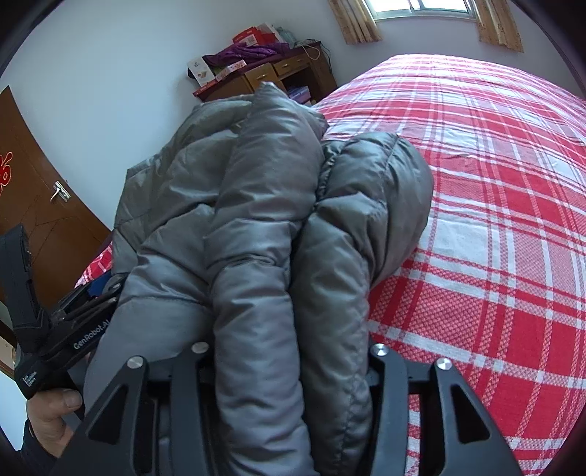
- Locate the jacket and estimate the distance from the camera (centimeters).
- (264, 220), 9.3cm
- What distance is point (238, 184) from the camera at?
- 9.8cm
